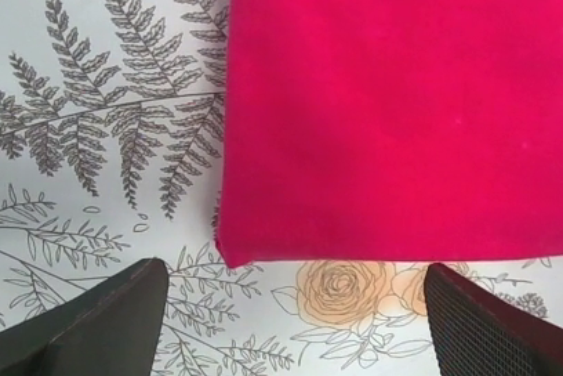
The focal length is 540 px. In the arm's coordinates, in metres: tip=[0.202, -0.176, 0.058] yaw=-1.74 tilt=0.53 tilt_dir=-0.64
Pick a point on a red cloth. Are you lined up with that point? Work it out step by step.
Red cloth: pixel (491, 65)
Spot straight below the gripper: (264, 220)
Gap right in the picture: about 0.076 m
Gap up in the picture: about 0.048 m
Picture right, in the arm's axes = (cos(yaw), sin(yaw)) = (cos(-1.74), sin(-1.74)) = (-0.168, -0.986)
Picture up, in the arm's axes = (-sin(yaw), cos(yaw)) = (0.986, -0.168)
Move = gap right * picture right + gap up * picture up = 0.076 * (-0.168, -0.986) + 0.048 * (0.986, -0.168) = (0.035, -0.083) m
Target = tip + move = (0.202, -0.176) + (0.035, -0.083) = (0.237, -0.259) m
Distance to move = sqrt(0.035^2 + (-0.083)^2) = 0.090 m
Lined up (within 0.02 m)? 0.090 >= 0.02, so no
